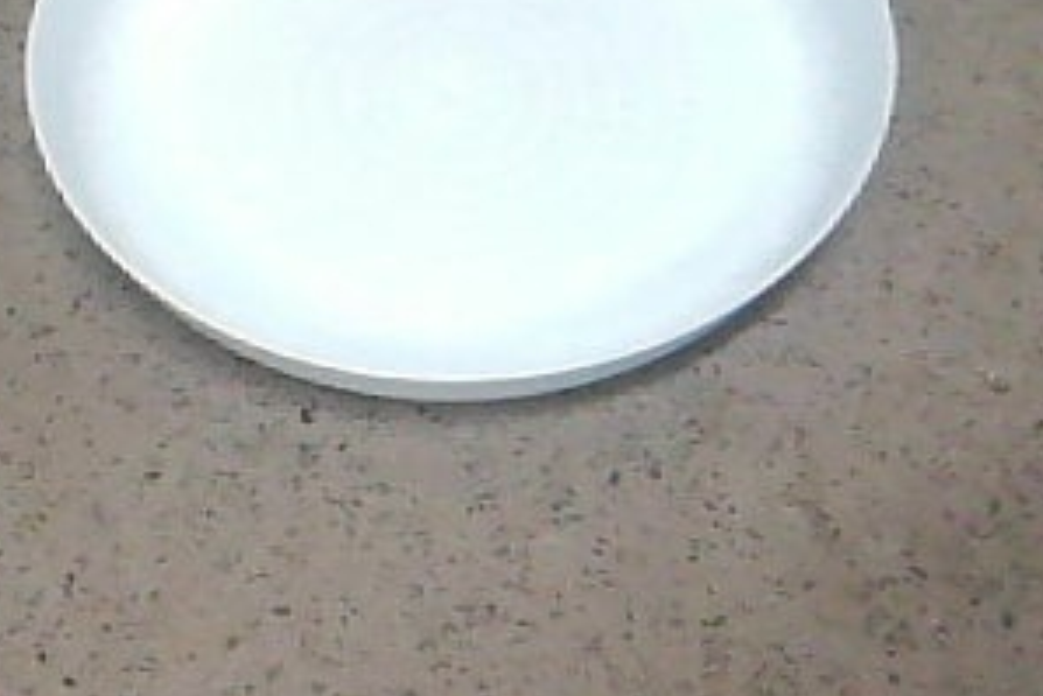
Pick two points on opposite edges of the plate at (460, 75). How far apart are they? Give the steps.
Real size ≈ 18.2 cm
Edge pixels: (26, 76), (894, 76)
Size in pixels = 894 - 26 = 868 px
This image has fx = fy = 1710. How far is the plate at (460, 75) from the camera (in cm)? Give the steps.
Distance = focal length × real size / size in pixels = 1710 × 18.2 / 868 = 35.9 cm
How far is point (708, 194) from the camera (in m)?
0.36
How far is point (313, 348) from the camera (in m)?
0.34
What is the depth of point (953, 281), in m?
0.35
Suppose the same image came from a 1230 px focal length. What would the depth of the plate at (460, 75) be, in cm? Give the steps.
Distance = focal length × real size / size in pixels = 1230 × 18.2 / 868 = 25.8 cm
